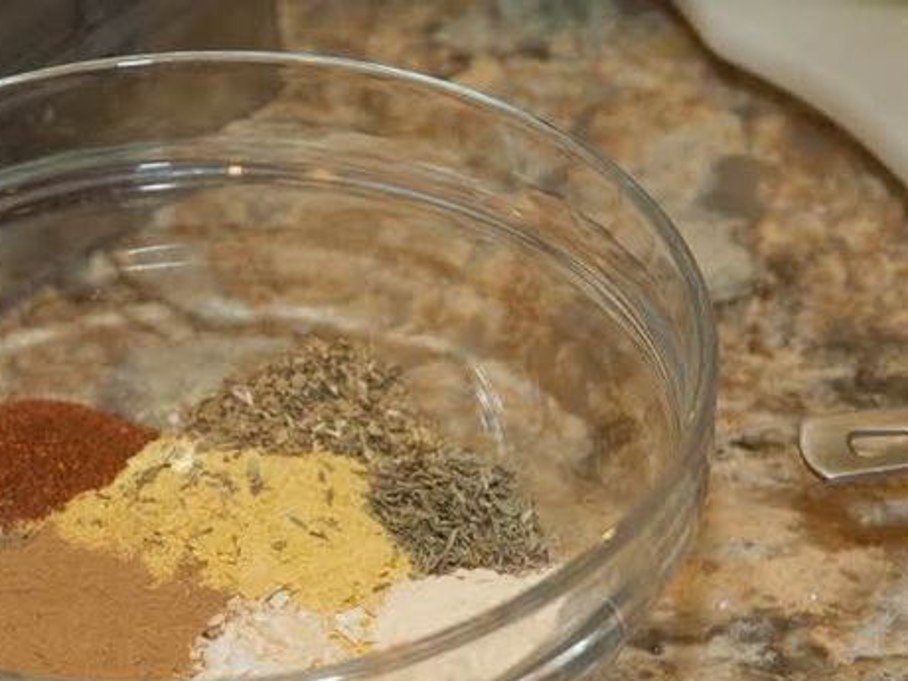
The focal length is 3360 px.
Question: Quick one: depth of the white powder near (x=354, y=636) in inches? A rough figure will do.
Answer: 20 inches

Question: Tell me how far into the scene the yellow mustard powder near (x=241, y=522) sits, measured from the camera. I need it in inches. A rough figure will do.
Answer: 21 inches

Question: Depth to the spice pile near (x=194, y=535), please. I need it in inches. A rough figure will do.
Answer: 21 inches

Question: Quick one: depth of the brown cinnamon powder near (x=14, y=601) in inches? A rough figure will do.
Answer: 21 inches

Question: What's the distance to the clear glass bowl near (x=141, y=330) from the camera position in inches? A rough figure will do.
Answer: 24 inches

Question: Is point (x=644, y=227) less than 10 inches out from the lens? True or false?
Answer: false

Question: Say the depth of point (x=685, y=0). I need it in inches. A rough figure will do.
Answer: 27 inches

